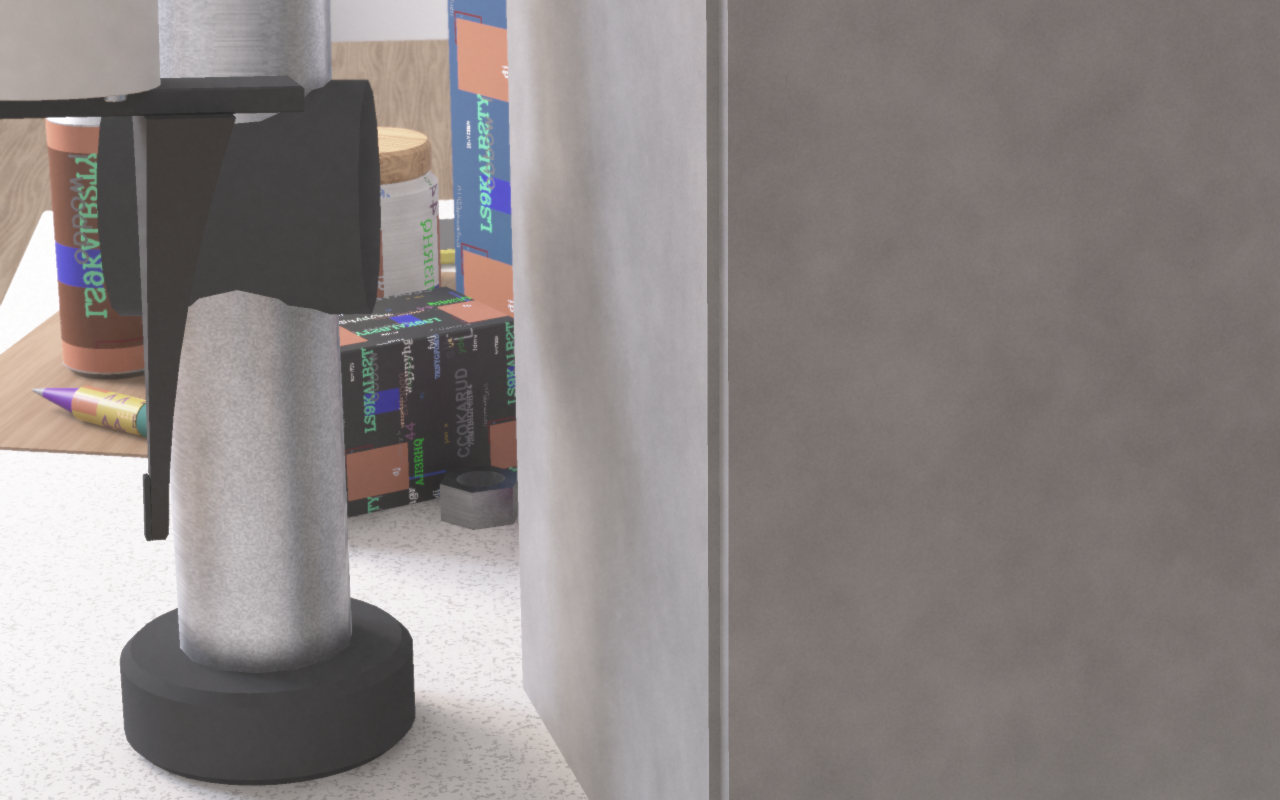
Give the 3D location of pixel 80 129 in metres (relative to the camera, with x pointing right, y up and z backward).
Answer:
(-0.270, 0.130, -1.472)

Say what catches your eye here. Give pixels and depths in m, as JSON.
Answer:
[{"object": "nut", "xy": [479, 497], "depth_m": 1.305}]

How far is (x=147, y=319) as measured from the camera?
701mm

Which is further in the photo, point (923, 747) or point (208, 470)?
point (208, 470)

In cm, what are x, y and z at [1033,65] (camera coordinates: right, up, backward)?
(10.9, 9.3, -84.4)

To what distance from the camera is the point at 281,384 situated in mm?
1043

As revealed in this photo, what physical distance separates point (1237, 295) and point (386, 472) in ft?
1.732

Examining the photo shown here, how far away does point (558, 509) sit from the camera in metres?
1.058

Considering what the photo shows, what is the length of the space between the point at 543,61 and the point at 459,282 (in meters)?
0.588

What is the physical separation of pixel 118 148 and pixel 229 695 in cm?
19.3

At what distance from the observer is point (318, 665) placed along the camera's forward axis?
3.537 ft

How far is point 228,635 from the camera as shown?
107.0cm

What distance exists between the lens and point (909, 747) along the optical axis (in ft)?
2.946

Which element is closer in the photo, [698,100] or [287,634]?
[698,100]

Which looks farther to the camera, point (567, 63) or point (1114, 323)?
point (567, 63)

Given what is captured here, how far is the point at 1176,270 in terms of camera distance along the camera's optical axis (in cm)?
87.5

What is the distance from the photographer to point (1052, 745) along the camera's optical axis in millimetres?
911

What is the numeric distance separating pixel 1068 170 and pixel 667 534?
0.164 metres
